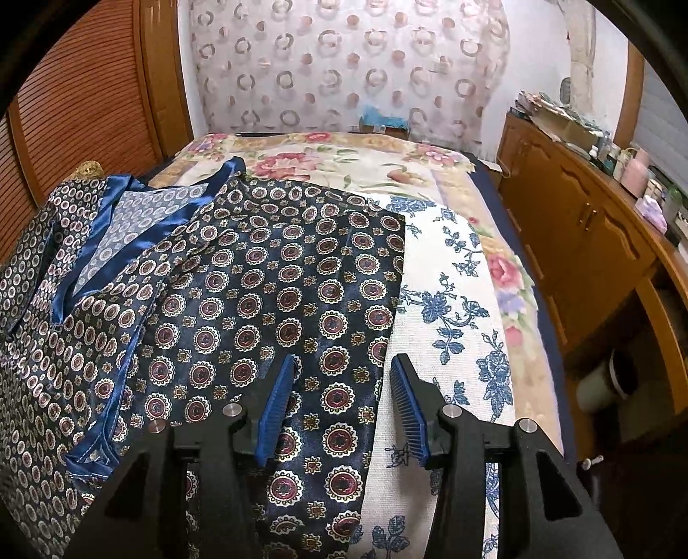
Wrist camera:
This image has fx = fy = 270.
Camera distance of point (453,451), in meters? Approximately 0.062 metres.
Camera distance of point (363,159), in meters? Approximately 0.909 metres.
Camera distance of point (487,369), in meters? Approximately 0.124 metres.
